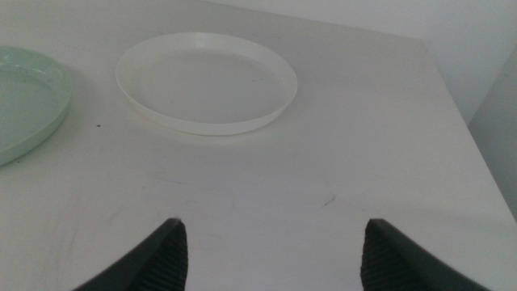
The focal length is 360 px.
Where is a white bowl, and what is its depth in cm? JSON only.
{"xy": [208, 81], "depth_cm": 40.7}
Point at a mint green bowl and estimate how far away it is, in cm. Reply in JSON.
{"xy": [28, 100], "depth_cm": 34.2}
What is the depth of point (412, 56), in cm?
53.1
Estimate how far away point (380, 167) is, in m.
0.343
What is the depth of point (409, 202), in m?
0.314
